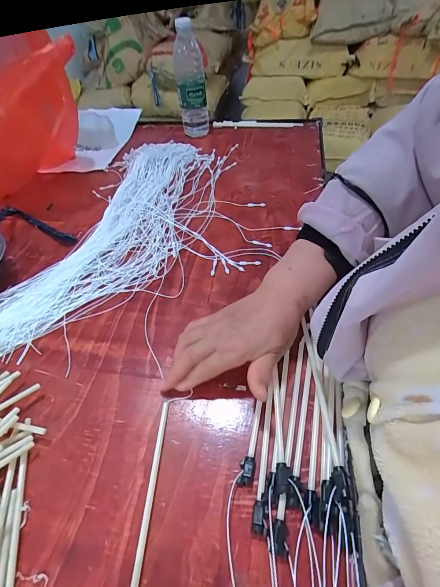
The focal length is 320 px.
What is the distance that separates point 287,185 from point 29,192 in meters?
0.532

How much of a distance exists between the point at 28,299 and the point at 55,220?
219 millimetres

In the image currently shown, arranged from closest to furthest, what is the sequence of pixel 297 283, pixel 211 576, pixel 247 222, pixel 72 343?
pixel 211 576
pixel 297 283
pixel 72 343
pixel 247 222

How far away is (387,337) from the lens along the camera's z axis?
233 mm

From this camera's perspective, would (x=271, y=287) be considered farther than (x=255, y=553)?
Yes

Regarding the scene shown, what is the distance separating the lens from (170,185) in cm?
63.8

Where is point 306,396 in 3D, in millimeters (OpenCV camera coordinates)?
(92, 109, 337)

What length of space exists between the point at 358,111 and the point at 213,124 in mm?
1724

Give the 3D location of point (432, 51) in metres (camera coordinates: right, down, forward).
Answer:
(1.174, -1.337, 1.756)

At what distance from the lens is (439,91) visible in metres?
0.266

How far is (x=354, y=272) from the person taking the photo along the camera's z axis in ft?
0.818

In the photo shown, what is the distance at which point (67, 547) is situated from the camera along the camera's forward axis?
0.271 metres

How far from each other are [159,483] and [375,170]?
37.2 cm

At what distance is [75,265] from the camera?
48.6cm

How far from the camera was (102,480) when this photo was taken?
0.302 metres

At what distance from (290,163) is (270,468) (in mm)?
561

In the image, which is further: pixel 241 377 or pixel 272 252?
pixel 272 252

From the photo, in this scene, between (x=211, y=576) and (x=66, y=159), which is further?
(x=66, y=159)

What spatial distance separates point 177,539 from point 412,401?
219mm

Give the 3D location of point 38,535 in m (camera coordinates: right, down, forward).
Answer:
(-0.158, 0.210, 0.277)

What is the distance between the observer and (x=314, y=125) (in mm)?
758

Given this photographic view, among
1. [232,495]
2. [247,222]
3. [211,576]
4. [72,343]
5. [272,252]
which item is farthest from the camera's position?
[247,222]

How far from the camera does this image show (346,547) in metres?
0.248
